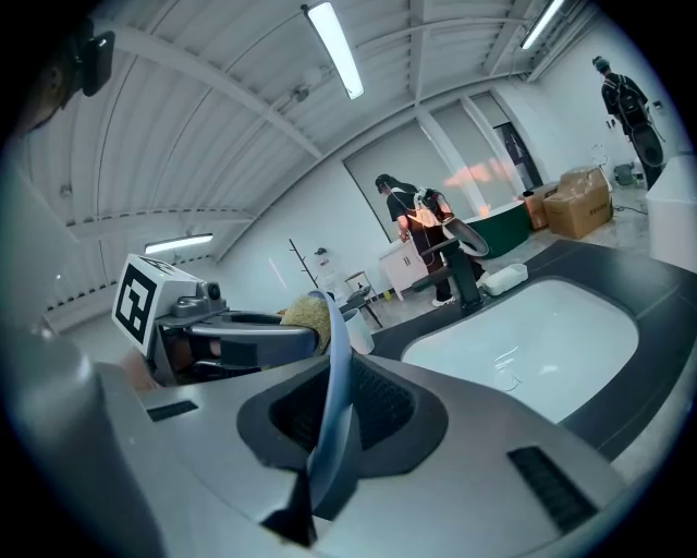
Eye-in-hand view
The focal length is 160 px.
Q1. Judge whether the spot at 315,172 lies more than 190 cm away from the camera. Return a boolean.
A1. true

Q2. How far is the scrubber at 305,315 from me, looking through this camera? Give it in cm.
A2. about 14.4 cm

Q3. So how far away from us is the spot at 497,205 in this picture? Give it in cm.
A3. about 210.3 cm

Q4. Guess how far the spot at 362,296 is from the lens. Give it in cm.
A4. about 224.2 cm

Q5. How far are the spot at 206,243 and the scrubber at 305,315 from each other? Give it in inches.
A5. about 173.4 in

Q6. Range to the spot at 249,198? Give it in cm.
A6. about 271.2 cm

